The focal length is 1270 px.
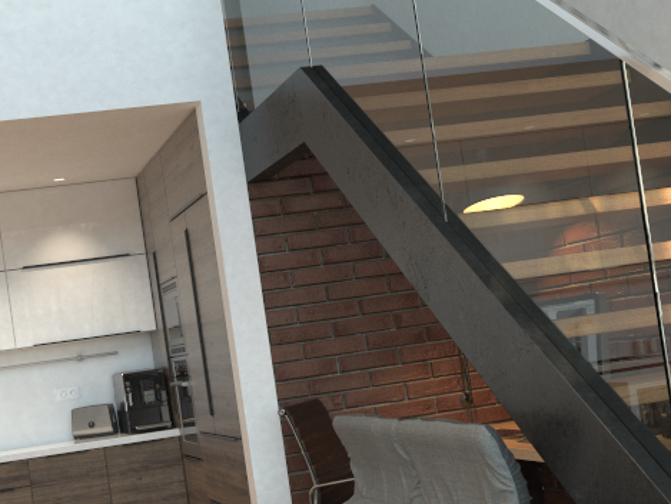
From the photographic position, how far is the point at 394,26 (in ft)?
13.1

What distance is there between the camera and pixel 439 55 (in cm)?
368

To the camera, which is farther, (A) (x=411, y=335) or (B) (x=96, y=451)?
(B) (x=96, y=451)

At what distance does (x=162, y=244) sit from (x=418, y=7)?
364cm

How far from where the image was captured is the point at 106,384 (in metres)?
7.87

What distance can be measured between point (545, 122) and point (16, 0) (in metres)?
3.20

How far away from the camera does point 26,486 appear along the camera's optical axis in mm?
7109

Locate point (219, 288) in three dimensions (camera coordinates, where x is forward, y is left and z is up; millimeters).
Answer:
(5860, 536, -168)

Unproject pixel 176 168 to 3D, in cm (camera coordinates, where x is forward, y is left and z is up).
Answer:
(649, 81, 43)

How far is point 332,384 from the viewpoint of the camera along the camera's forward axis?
19.0 ft

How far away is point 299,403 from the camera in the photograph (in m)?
5.52

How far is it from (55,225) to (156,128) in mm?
1599

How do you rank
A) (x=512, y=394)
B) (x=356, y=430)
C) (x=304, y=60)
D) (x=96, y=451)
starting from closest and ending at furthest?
(x=512, y=394) → (x=356, y=430) → (x=304, y=60) → (x=96, y=451)

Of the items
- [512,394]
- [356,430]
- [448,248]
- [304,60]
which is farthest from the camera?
[304,60]

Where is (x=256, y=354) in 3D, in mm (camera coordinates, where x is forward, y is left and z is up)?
(5716, 355, -462)

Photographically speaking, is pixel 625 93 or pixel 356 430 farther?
pixel 356 430

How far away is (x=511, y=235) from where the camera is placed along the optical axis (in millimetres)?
3378

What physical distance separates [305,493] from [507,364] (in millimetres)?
2532

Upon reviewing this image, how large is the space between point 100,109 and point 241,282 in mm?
997

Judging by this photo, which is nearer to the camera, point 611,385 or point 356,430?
point 611,385

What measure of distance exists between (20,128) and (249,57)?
3.58 ft

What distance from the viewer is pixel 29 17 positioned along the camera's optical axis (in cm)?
558

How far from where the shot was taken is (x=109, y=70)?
5659 millimetres
